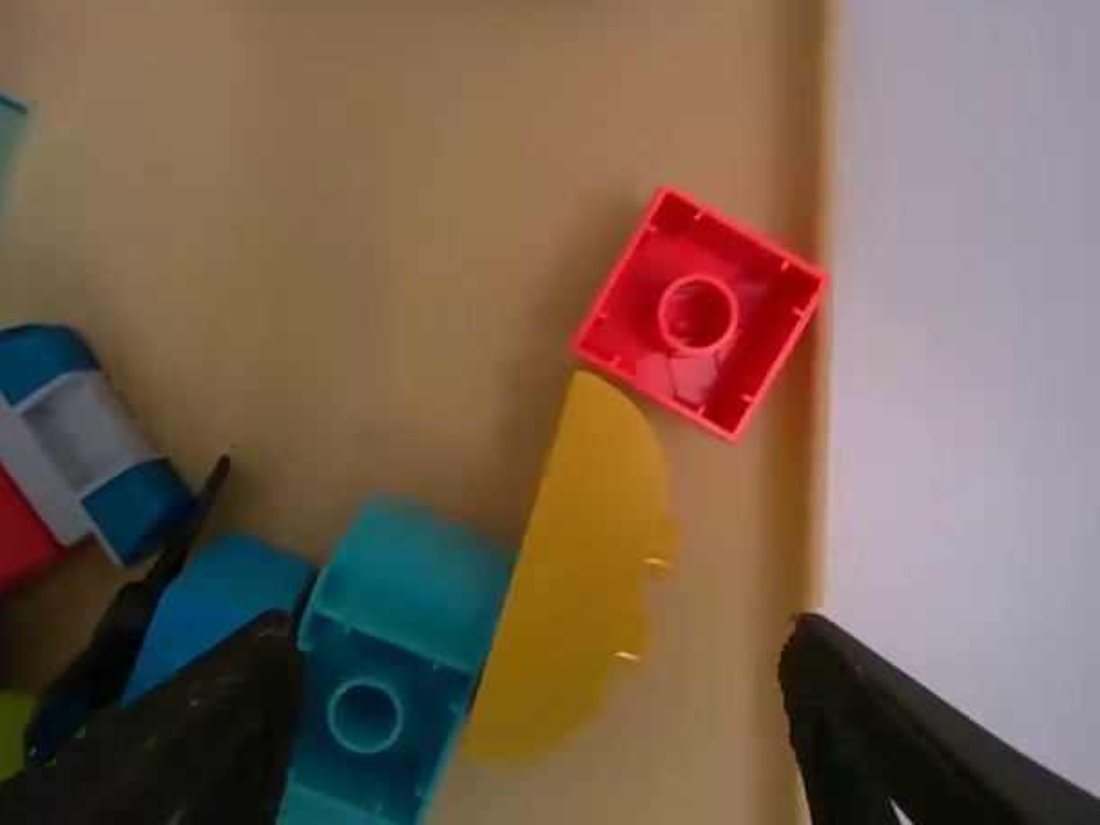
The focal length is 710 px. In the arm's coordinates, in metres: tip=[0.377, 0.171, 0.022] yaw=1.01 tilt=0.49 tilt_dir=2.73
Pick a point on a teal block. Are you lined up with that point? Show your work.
Teal block: pixel (405, 633)
Spot straight below the gripper: (547, 619)
Error right in the image: about -0.025 m
Error up in the image: about -0.005 m
Image right, in the arm's axes = (cos(yaw), sin(yaw)) = (cos(1.01), sin(1.01)) = (0.532, 0.847)
Image up, in the arm's axes = (-sin(yaw), cos(yaw)) = (-0.847, 0.532)
Move = error right * image right + error up * image up = -0.025 * (0.532, 0.847) + (-0.005) * (-0.847, 0.532) = (-0.009, -0.024) m
Target = tip + move = (0.377, 0.171) + (-0.009, -0.024) = (0.368, 0.147) m
Distance to move = sqrt((-0.009)^2 + (-0.024)^2) = 0.026 m
Lined up (within 0.02 m)? 0.026 >= 0.02, so no
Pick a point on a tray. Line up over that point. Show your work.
Tray: pixel (392, 191)
Spot straight below the gripper: (547, 619)
Error right in the image: about -0.033 m
Error up in the image: about 0.076 m
Image right, in the arm's axes = (cos(yaw), sin(yaw)) = (cos(1.01), sin(1.01)) = (0.532, 0.847)
Image up, in the arm's axes = (-sin(yaw), cos(yaw)) = (-0.847, 0.532)
Move = error right * image right + error up * image up = -0.033 * (0.532, 0.847) + 0.076 * (-0.847, 0.532) = (-0.082, 0.012) m
Target = tip + move = (0.377, 0.171) + (-0.082, 0.012) = (0.295, 0.183) m
Distance to move = sqrt((-0.082)^2 + 0.012^2) = 0.083 m
Lined up already (within 0.02 m)? 0.083 >= 0.02, so no
